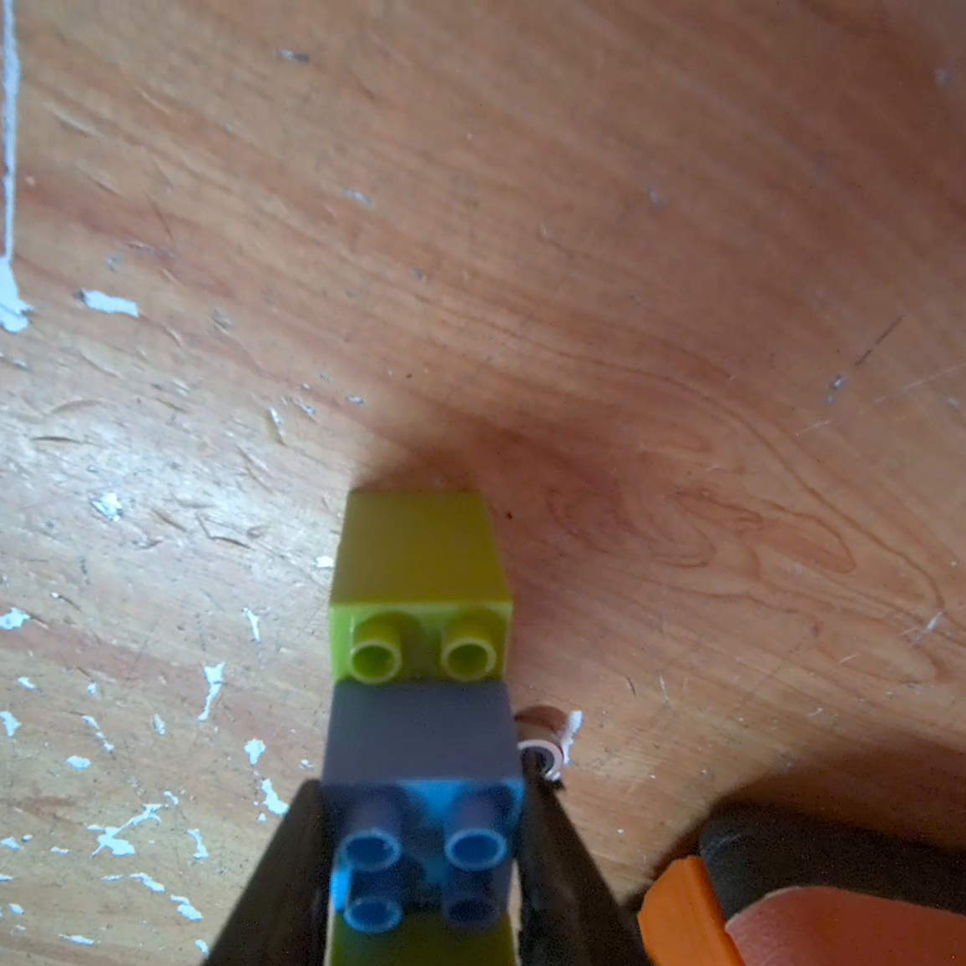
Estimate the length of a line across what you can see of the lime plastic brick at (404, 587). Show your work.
Physical size ~ 3.0 cm
Opposite edges: (331, 587), (508, 587)
Size in the image = 508 - 331 = 177 px
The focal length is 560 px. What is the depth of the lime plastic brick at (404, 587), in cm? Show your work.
Depth = focal length * physical size / size in the image = 560 * 3.0 / 177 = 9.5 cm
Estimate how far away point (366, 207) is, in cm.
10.3
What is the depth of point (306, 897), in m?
0.069
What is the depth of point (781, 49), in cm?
9.5
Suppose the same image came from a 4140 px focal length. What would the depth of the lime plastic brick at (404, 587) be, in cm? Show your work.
Depth = focal length * physical size / size in the image = 4140 * 3.0 / 177 = 70.2 cm
